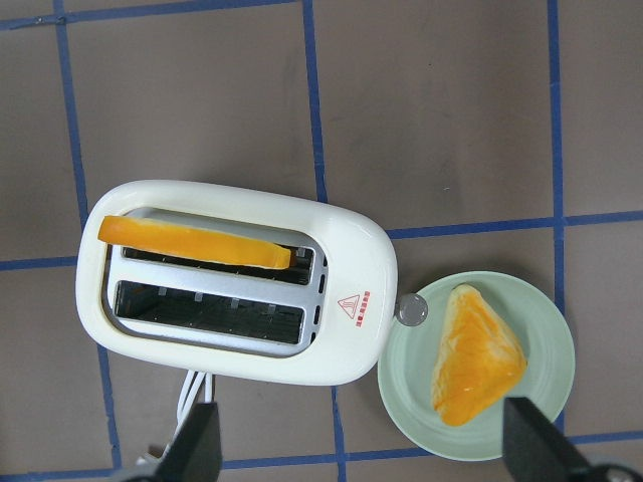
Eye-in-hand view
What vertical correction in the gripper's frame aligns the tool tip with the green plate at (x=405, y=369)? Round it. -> Move 11 cm down.
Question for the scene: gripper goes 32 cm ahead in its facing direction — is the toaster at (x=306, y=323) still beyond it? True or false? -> false
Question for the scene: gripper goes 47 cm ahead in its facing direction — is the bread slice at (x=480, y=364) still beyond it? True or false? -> false
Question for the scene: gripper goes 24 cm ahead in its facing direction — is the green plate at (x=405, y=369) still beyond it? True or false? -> true
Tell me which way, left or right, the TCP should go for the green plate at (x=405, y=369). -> Right, judging by the image.
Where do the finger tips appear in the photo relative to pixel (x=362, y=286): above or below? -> The finger tips appear below pixel (x=362, y=286) in the photo.
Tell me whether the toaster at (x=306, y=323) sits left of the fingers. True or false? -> true
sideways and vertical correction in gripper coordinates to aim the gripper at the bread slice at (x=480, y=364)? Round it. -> Go 14 cm right and 9 cm down.
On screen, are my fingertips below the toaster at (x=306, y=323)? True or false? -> True.
